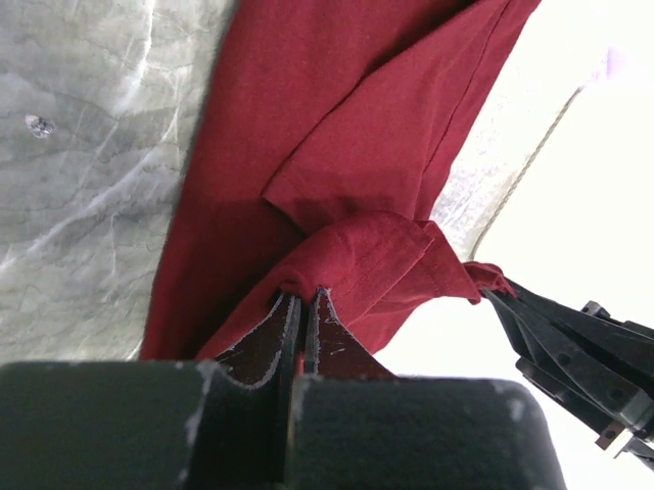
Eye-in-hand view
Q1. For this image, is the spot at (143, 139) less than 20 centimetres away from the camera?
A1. Yes.

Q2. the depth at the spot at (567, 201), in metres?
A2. Approx. 0.511 metres.

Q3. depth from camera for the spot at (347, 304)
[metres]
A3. Approx. 0.185 metres.

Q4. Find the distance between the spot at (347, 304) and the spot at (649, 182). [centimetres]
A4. Approx. 50.6 centimetres.

